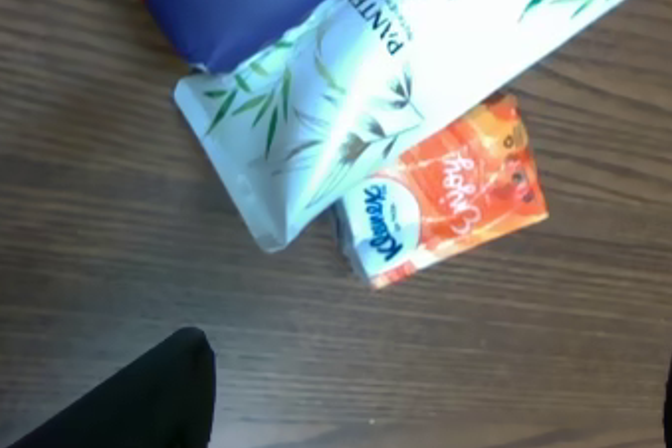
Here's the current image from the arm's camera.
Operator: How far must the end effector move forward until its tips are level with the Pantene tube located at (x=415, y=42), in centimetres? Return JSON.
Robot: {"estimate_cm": 12.2}
